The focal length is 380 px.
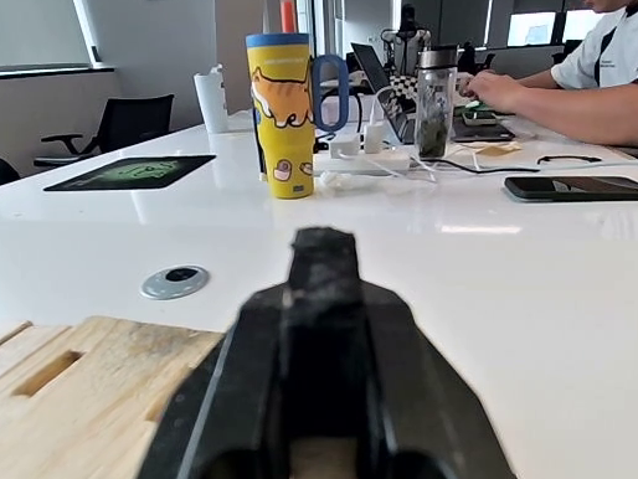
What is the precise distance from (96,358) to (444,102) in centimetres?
63.4

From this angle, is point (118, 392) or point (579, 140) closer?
point (118, 392)

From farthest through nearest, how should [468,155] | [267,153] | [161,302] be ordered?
[468,155], [267,153], [161,302]

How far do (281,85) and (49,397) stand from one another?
1.356 feet

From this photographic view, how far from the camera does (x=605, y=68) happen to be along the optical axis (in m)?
0.907

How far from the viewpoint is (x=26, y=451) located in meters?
0.153

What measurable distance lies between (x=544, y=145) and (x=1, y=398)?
0.865m

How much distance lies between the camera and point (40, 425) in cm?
16.7

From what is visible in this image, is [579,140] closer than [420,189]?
No

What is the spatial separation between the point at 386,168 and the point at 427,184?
0.083 m

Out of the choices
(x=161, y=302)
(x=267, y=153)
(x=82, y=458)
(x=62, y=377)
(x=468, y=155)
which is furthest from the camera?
(x=468, y=155)

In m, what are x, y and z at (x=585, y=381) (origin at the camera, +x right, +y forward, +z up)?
(0.150, 0.208, -0.080)

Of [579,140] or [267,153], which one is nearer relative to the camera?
[267,153]

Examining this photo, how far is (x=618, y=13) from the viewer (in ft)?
2.933

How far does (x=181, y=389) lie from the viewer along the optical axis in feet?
0.206

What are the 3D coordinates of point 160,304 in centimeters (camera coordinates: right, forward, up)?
(-13.2, 30.9, -5.5)

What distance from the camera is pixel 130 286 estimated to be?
342 millimetres

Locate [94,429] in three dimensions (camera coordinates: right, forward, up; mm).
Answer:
(-102, 162, -86)

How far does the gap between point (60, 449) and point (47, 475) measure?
13 millimetres

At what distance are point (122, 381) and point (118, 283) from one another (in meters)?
0.182

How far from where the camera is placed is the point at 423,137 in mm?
685

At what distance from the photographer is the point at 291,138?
510 millimetres

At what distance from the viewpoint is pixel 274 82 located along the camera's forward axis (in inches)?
19.05
